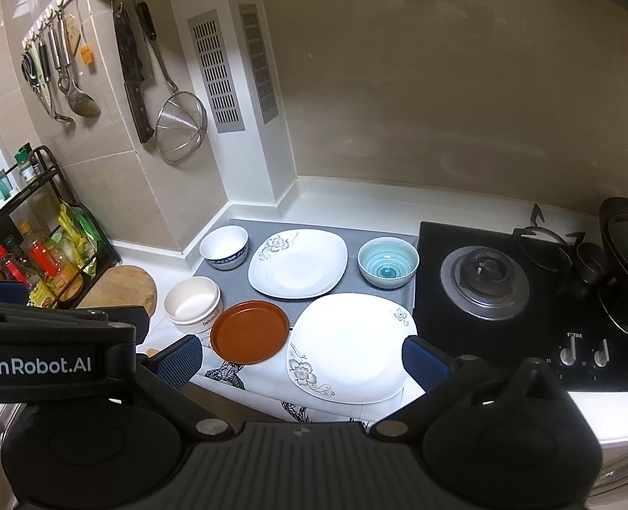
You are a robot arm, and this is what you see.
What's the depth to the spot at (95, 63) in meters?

0.373 m

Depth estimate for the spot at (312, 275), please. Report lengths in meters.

0.639 m

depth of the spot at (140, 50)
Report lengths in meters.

0.428 m

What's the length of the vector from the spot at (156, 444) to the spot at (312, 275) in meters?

0.594 m

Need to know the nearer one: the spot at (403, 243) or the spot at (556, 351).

the spot at (556, 351)

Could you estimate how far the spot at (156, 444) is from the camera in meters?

0.046 m

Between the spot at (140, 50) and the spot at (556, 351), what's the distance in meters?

0.971 m

